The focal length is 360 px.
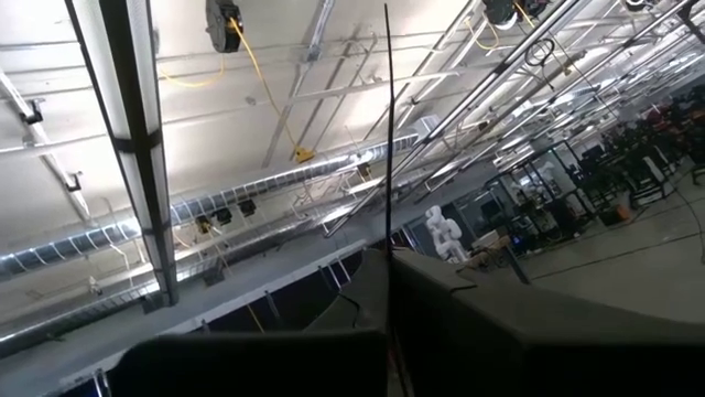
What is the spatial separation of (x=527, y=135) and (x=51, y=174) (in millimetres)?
5624

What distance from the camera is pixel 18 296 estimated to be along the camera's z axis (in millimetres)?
3467

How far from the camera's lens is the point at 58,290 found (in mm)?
3743

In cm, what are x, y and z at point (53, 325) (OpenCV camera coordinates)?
(-323.4, 134.3, 379.7)

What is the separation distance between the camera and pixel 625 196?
4.657m

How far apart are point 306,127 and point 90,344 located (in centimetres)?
350.7

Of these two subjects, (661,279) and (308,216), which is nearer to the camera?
(661,279)

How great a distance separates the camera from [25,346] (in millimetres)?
3885

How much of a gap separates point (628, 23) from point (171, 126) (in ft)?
17.908

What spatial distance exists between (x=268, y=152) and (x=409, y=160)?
7.092ft

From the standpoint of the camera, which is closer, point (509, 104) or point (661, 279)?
point (661, 279)

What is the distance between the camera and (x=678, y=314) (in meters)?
2.538

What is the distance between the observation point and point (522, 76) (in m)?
4.688

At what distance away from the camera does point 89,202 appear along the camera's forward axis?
3.203m

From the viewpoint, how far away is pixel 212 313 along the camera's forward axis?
4428 mm

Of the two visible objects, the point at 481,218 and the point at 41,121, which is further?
the point at 481,218

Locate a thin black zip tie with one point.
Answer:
(390, 131)

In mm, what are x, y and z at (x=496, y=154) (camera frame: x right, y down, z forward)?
(2172, -701, 5421)
